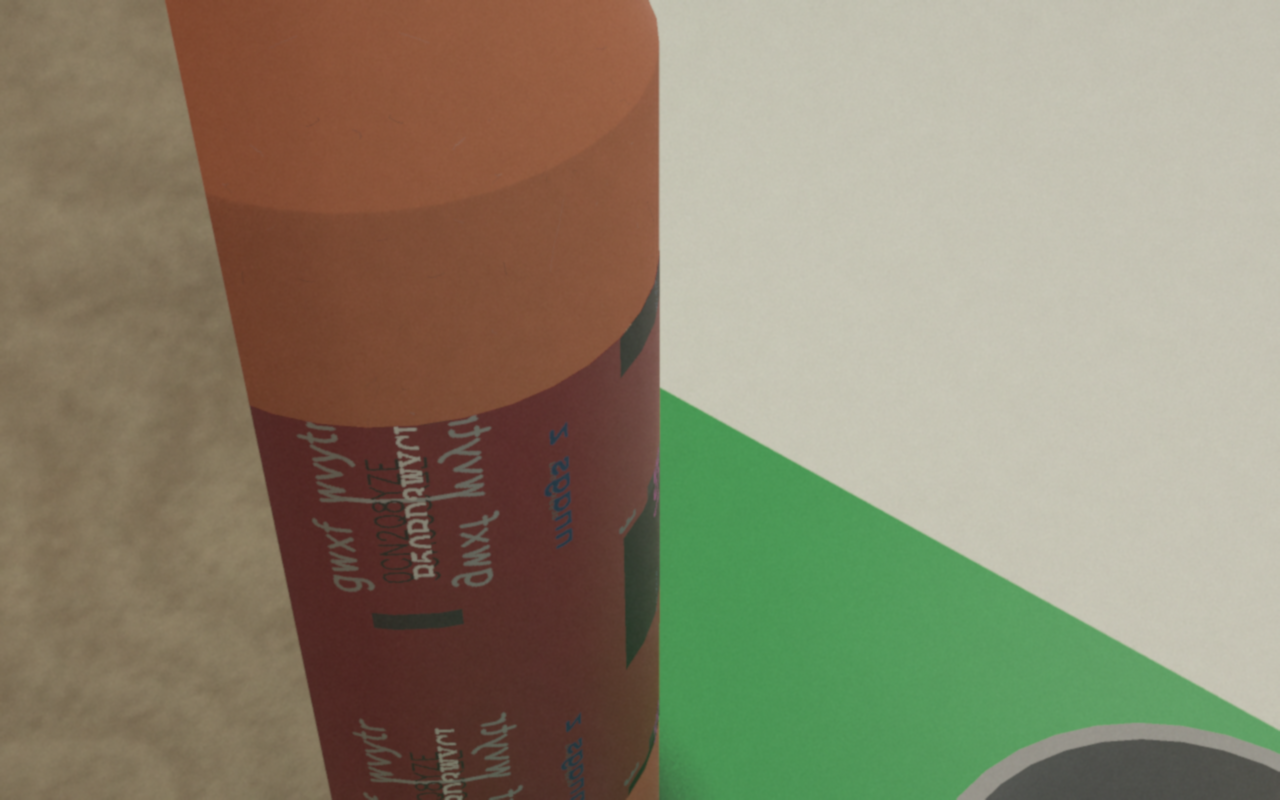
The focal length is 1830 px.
Query: At what distance from the camera does point (x=448, y=441) appear? Tell me briefly.
Result: Maybe 247 mm.
Query: At what distance from the camera does point (x=876, y=491) appear? Tell me briefly.
Result: Maybe 1496 mm.
Query: At what distance from the camera does point (x=435, y=757) appear? Tell me briefly.
Result: Maybe 294 mm.
Query: At what distance from the camera does point (x=653, y=503) appear? Tell me briefly.
Result: Maybe 296 mm.
Query: At what distance from the camera does point (x=190, y=83) appear? Tell me briefly.
Result: Maybe 219 mm.
Query: At what distance from the camera does point (x=58, y=720) appear? Tell me briefly.
Result: Maybe 186 mm.
